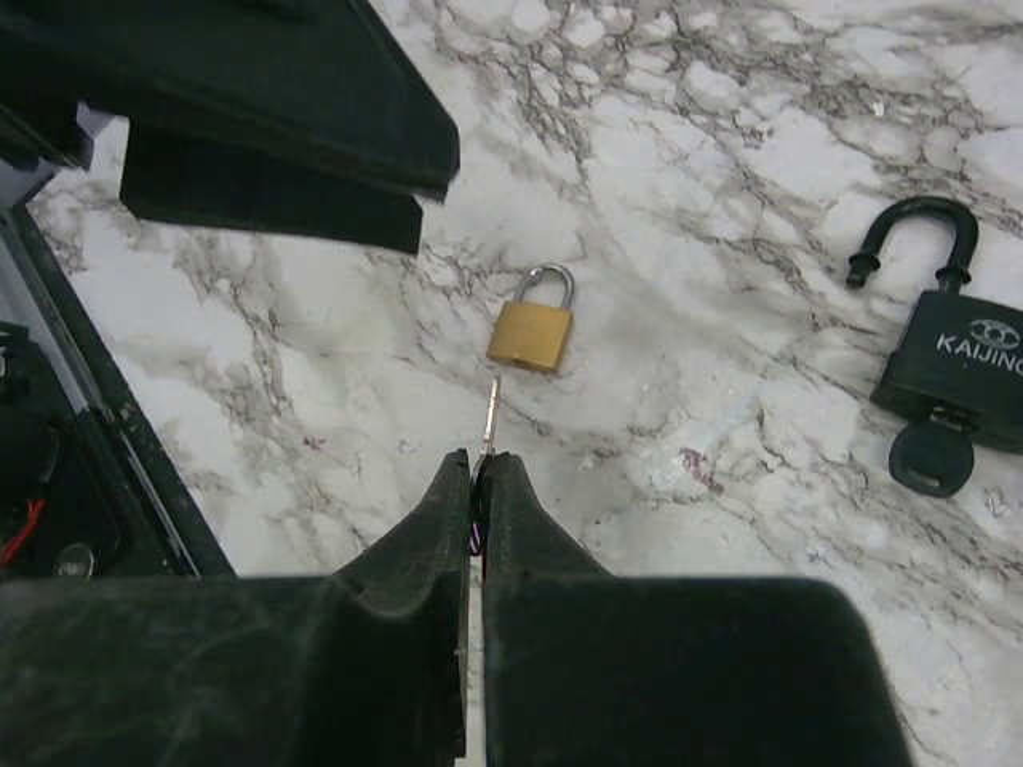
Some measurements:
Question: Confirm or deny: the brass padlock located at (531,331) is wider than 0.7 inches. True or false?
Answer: True

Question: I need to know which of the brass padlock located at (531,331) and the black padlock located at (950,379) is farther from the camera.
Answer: The brass padlock

